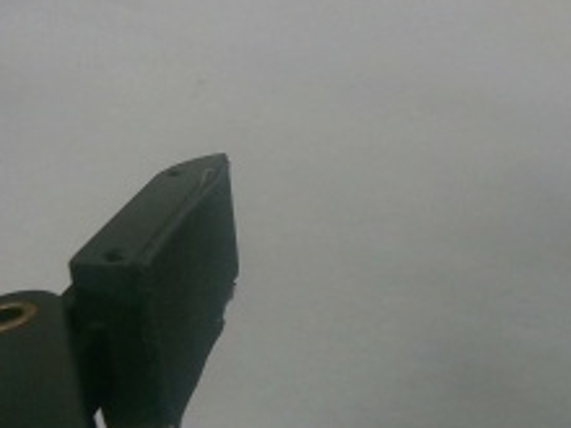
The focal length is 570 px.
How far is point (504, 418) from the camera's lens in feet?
0.422

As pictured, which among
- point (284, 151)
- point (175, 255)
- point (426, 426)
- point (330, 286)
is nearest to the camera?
point (175, 255)

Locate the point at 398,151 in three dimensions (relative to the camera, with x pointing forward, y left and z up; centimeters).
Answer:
(16.9, -3.5, 1.9)

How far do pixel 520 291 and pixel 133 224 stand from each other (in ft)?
0.340

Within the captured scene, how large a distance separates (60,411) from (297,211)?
111 mm

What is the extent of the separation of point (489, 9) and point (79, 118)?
0.144 meters

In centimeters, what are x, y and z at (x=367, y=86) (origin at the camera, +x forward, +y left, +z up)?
(18.3, -2.7, 4.2)

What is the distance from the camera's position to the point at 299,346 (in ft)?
0.479

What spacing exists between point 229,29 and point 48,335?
157 millimetres

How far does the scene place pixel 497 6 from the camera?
19.1 centimetres

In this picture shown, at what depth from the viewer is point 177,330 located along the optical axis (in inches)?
3.24

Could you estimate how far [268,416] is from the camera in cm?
14.0

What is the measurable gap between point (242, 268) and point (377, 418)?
5.4 centimetres

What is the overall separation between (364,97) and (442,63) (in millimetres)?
30

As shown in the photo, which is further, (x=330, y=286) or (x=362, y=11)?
(x=362, y=11)

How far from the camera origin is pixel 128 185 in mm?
178

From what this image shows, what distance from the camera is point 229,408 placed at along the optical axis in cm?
14.2

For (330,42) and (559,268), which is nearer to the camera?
(559,268)

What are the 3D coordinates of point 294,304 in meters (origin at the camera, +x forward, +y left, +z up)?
(0.152, -0.003, -0.024)

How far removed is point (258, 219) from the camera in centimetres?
16.6

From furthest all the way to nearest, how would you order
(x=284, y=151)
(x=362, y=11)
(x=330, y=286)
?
(x=362, y=11) > (x=284, y=151) > (x=330, y=286)

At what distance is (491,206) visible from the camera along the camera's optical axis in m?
0.155

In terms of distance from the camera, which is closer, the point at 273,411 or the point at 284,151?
the point at 273,411
